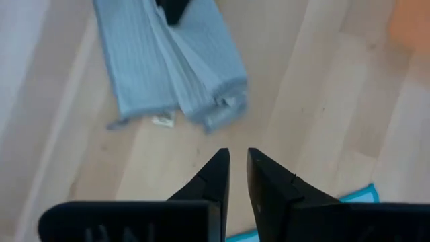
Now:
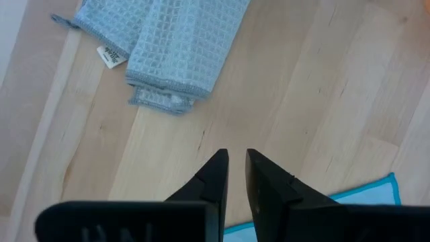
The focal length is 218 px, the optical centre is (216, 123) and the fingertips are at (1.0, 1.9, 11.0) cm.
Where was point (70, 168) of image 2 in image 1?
[74, 187]
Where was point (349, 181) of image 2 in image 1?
[333, 192]
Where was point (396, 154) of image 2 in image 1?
[374, 165]
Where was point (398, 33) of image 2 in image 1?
[367, 59]
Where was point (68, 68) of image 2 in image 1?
[74, 93]
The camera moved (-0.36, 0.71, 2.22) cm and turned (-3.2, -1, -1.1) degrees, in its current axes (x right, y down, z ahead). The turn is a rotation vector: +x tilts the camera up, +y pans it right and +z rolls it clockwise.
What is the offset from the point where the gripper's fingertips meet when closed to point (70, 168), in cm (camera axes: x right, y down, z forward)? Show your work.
In image 1: (74, 187)
Lens distortion: small
Without the rotation = (74, 187) rotated by (3.2, 1, 1.1) degrees = (80, 171)
Parallax in x = 80 - 70 = 10 px
Pixels from centre = 80 - 216 = -136 px
Depth = (focal length · move right - pixels from centre · move ahead) / parallax = (218 · (-0.36) - (-136) · 2.22) / 10 = (-78.48 - (-301.92)) / 10 = 223.44 / 10 = 22.3 cm
Right of the camera ≈ -15.2 cm
Down from the camera ≈ 4.7 cm
From the fingertips = (right, down, depth) - fingertips = (-15.2, 4.7, 22.3) - (1.0, 1.9, 11.0) = (-16.2, 2.8, 11.3) cm
Between the fingers? no
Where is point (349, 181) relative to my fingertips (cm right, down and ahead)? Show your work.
In image 1: (333, 192)
Lens distortion: small
Without the rotation = (333, 192) rotated by (3.2, 1, 1.1) degrees = (335, 182)
Parallax in x = 335 - 349 = -14 px
Pixels from centre = 335 - 216 = 119 px
Depth = (focal length · move right - pixels from centre · move ahead) / parallax = (218 · (-0.36) - 119 · 2.22) / (-14) = (-78.48 - 264.18) / (-14) = -342.66 / (-14) = 24.5 cm
Right of the camera = (x - centre x) · depth / focal length = (349 - 216) · 24.5 / 218 = 14.9 cm
Down from the camera = (y - centre y) · depth / focal length = (181 - 123) · 24.5 / 218 = 6.5 cm
From the fingertips = (right, down, depth) - fingertips = (14.9, 6.5, 24.5) - (1.0, 1.9, 11.0) = (13.9, 4.6, 13.5) cm
Between the fingers? no
